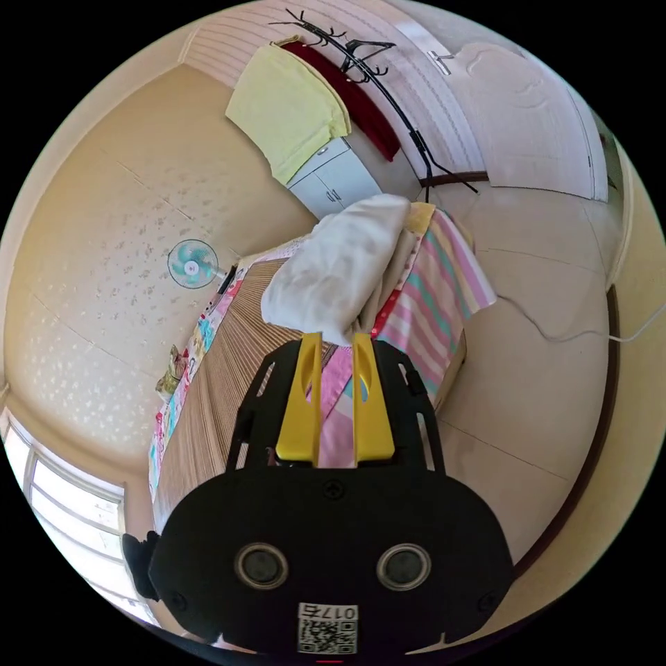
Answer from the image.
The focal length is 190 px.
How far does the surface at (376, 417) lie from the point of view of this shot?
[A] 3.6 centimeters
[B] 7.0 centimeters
[B]

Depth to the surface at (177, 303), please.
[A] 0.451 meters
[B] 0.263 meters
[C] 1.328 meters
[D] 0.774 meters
[C]

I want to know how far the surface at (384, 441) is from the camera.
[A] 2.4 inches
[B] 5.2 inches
[A]

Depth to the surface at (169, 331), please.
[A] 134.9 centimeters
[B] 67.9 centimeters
[A]

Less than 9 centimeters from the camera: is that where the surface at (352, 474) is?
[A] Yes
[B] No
[A]

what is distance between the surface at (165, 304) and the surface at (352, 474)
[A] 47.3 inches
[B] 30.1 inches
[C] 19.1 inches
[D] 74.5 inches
[D]

